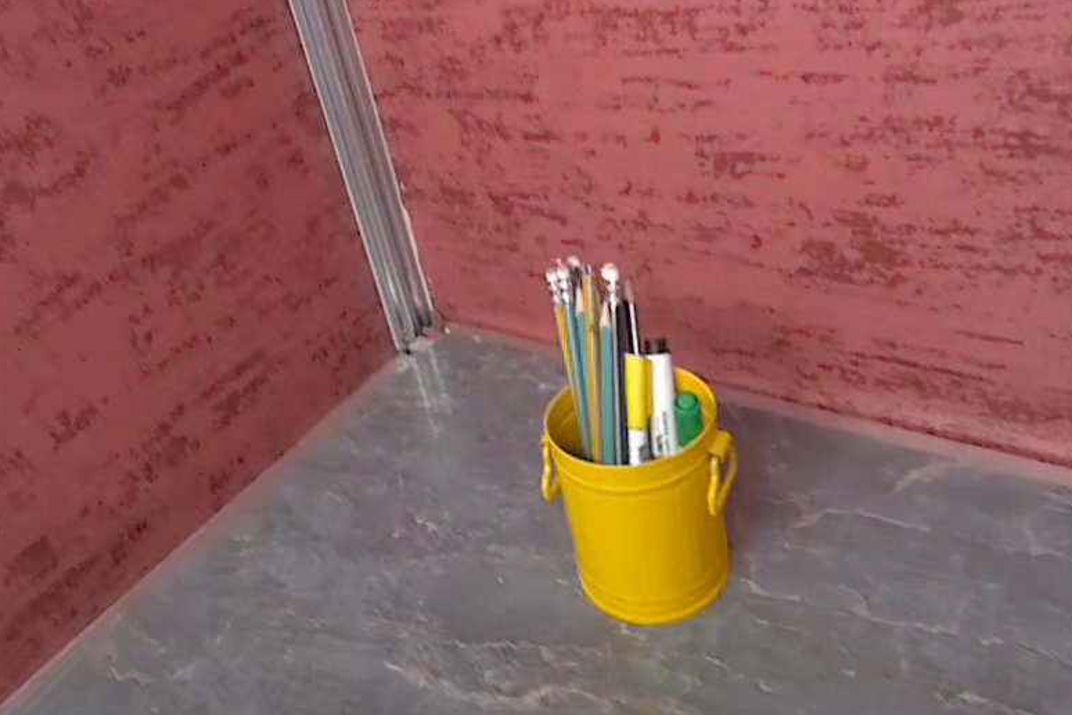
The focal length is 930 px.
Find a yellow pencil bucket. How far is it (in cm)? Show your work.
Location: (643, 513)
Opposite edges: (566, 516), (730, 487)
Size in pixels = sqrt((730 - 566)**2 + (516 - 487)**2) = 167 px
True size ~ 9.1 cm
Distance = focal length * true size / size in pixels = 930 * 9.1 / 167 = 50.7 cm
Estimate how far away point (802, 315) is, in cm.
64.8
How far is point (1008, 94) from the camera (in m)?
0.486
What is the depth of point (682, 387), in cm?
54.5
